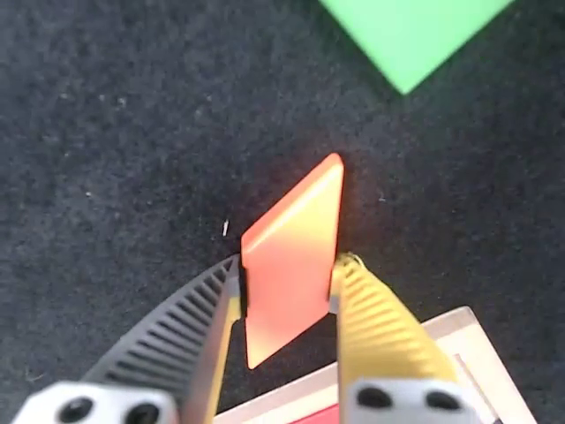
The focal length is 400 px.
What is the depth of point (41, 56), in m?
0.086
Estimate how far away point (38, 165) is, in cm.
9.9
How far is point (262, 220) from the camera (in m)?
0.105
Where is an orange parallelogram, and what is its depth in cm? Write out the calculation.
Position in the image: (289, 246)
Edge pixels: (241, 255), (333, 264)
Apparent size = √((333 - 241)² + (264 - 255)²) = 92 px
Actual size ≈ 2.5 cm
Depth = focal length · actual size / apparent size = 400 · 2.5 / 92 = 10.9 cm
